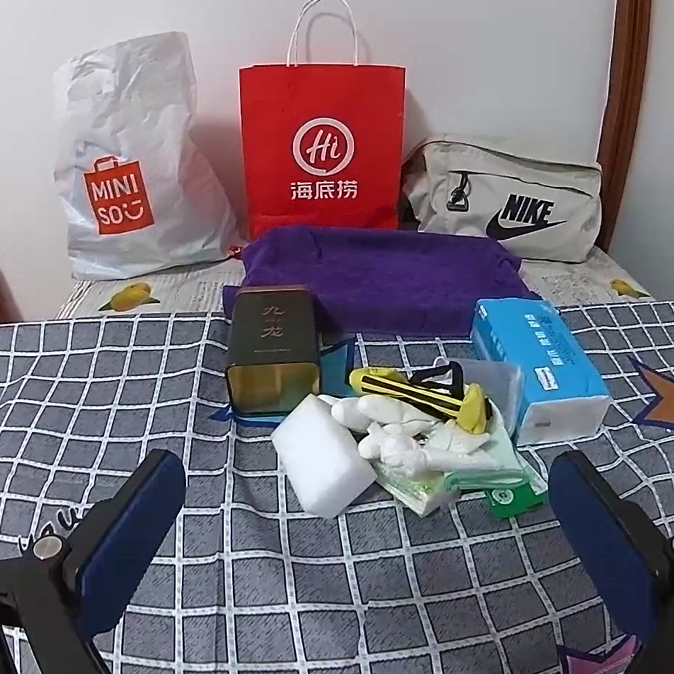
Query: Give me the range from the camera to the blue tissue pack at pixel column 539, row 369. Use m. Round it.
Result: Depth: 0.36 meters.
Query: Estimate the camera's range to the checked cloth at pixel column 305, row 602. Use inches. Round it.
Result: Looks like 9 inches.
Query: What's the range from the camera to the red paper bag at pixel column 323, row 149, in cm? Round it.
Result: Roughly 57 centimeters.
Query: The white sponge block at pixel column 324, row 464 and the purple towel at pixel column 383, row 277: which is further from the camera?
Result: I'd go with the purple towel.
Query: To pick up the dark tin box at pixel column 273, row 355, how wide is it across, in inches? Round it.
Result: The dark tin box at pixel column 273, row 355: about 3 inches.
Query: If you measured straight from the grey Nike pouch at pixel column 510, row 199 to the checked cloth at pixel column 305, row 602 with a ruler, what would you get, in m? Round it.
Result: roughly 0.60 meters
